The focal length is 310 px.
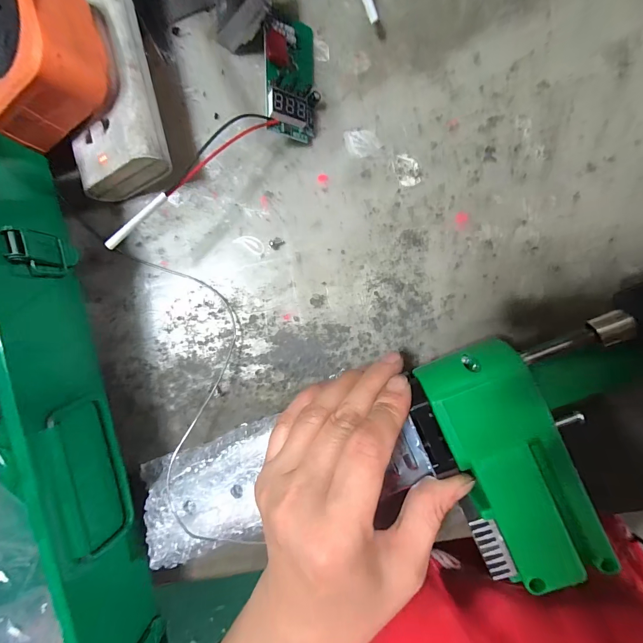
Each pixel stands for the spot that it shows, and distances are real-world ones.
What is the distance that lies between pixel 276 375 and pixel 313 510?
9.4cm

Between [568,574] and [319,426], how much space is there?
137mm

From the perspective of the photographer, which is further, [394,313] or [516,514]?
[394,313]

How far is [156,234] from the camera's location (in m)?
0.213

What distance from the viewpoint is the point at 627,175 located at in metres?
0.193

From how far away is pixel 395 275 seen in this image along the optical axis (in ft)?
0.667

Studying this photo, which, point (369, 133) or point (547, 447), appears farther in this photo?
point (369, 133)

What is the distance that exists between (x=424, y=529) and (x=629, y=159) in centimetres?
24.9

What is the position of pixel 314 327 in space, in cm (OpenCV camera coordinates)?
(-0.5, 0.4, 20.7)

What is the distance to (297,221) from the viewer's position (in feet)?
0.683

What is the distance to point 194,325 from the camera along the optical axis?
21.1 cm

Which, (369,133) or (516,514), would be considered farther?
(369,133)

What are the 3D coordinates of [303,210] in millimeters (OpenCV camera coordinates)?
(-12, -74, 208)

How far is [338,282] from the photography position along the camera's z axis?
0.206m

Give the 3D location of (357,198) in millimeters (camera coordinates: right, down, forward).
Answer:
(24, -81, 205)

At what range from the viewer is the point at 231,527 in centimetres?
17.9

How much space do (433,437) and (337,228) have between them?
0.453 feet

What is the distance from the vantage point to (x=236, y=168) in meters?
0.209

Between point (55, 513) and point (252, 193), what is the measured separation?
208 millimetres

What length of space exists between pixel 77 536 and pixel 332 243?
0.215 metres

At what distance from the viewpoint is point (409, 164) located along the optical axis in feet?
0.664
